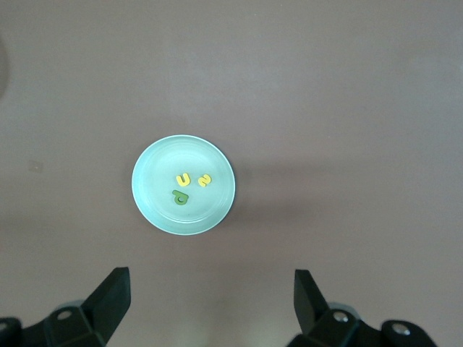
Does the green plate located at 182,177 fit in 20in of space side to side? Answer: yes
Depth estimate for the green plate located at 182,177, please. Report lengths in inches. Answer: 21.7
